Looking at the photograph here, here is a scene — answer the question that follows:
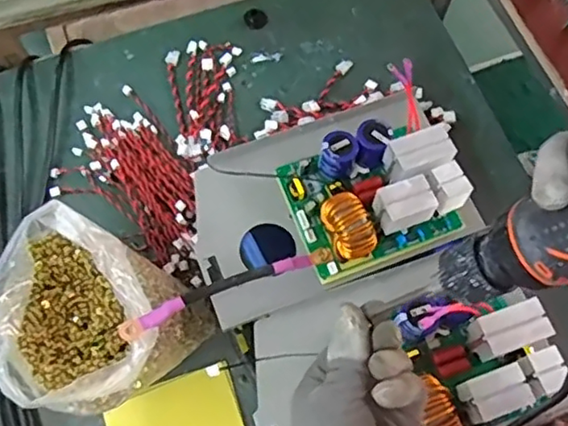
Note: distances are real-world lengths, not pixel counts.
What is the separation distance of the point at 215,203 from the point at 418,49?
36.3 cm

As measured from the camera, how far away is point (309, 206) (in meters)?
0.58

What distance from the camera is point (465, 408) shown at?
0.50 meters

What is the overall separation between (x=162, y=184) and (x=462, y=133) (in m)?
0.36

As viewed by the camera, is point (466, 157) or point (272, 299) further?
point (466, 157)

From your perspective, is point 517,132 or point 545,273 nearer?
point 545,273

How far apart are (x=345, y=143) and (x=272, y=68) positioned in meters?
0.24

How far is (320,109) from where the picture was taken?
734 millimetres

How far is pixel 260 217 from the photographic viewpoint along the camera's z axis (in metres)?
0.60

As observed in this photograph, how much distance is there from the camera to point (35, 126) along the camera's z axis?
73.0cm

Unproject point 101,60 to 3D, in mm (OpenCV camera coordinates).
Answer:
(-225, -188, 763)

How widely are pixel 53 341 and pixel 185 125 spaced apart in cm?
29.1

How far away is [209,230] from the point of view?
0.60 meters

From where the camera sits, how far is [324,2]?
812 mm

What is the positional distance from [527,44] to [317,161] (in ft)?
1.07

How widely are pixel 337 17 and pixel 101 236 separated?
442 millimetres

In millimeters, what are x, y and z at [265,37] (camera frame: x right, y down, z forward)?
(-24, -225, 783)

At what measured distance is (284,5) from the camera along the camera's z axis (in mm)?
799

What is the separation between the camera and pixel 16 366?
510 millimetres

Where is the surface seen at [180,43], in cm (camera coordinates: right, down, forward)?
(-13.0, -21.2, 76.9)

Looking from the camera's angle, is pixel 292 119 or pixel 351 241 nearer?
pixel 351 241

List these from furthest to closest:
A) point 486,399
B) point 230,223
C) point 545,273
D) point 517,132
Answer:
point 517,132
point 230,223
point 486,399
point 545,273

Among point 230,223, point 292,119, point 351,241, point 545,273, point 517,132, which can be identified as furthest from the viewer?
point 517,132
